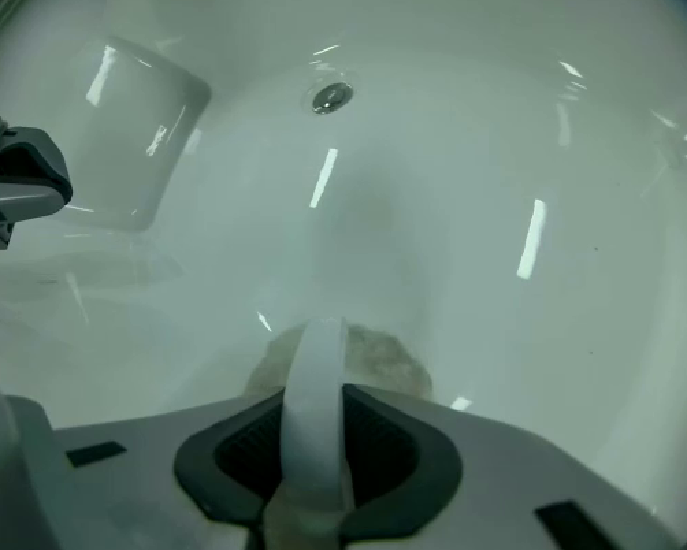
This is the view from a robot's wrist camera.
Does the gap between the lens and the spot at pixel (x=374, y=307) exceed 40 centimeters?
No
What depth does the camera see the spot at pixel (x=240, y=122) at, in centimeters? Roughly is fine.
39 centimeters
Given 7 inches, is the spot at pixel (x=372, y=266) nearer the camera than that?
No
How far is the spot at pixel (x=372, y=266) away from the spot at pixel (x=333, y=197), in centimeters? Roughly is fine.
11 centimeters
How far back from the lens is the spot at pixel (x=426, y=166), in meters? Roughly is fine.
0.23 meters
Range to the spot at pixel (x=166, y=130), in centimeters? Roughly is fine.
39 centimeters
